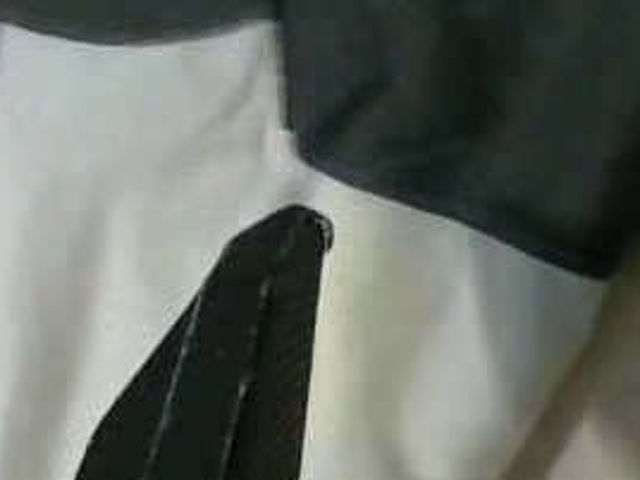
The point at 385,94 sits 5.0 inches from the camera.
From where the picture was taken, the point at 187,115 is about 5.6 inches away.
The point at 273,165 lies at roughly 5.4 inches from the camera.
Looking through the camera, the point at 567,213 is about 4.7 inches away.
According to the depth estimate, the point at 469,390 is 5.0 inches from the camera.
